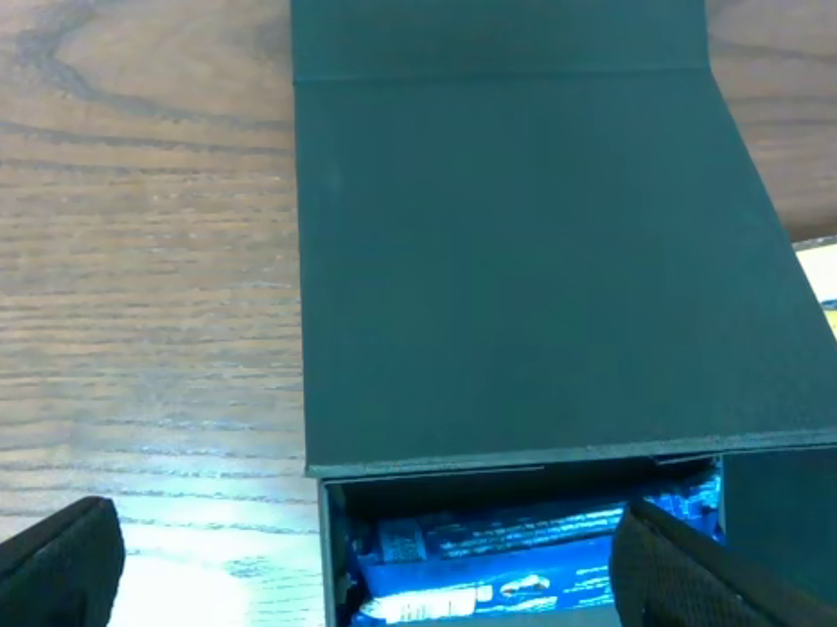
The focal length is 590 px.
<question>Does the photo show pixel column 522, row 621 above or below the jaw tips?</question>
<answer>below</answer>
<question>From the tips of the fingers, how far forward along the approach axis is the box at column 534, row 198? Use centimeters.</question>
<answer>16.9cm</answer>
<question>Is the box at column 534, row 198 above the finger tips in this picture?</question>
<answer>yes</answer>
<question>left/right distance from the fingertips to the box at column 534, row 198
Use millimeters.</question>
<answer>right 72mm</answer>
